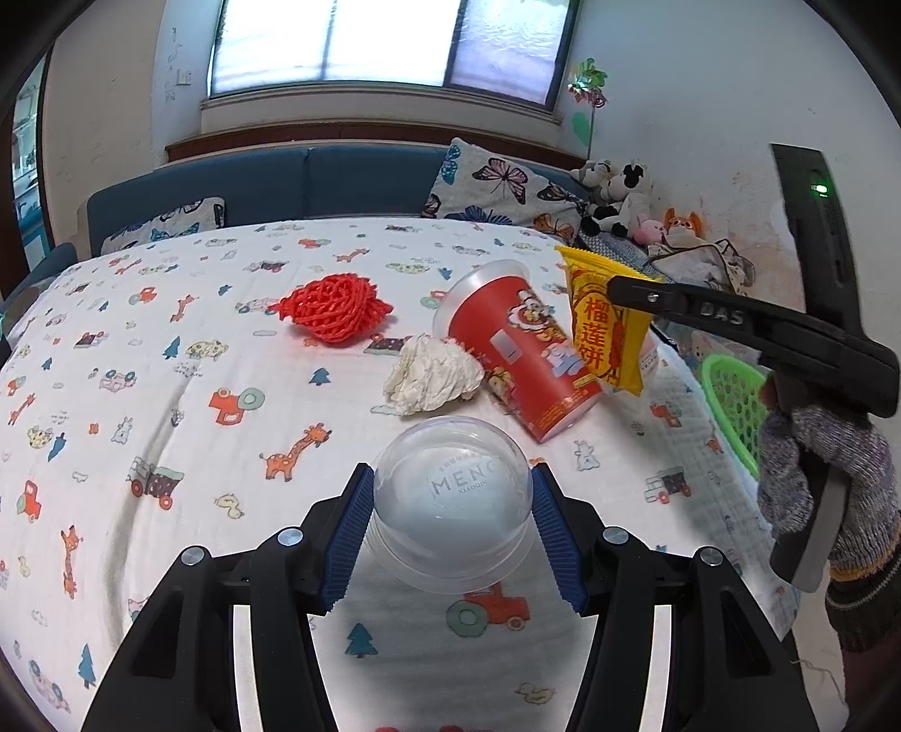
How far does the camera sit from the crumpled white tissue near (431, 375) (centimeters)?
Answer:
In this image, the depth of the crumpled white tissue near (431, 375) is roughly 21.3 centimeters.
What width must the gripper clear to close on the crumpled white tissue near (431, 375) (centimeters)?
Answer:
The crumpled white tissue near (431, 375) is approximately 6.3 centimeters in width.
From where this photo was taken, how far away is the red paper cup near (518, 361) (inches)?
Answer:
The range from the camera to the red paper cup near (518, 361) is 8.5 inches.
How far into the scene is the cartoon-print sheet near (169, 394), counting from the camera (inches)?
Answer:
The cartoon-print sheet near (169, 394) sits 8.2 inches from the camera.
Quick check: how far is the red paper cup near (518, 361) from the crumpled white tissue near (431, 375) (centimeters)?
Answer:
Straight-line distance, the red paper cup near (518, 361) to the crumpled white tissue near (431, 375): 5.6 centimeters.
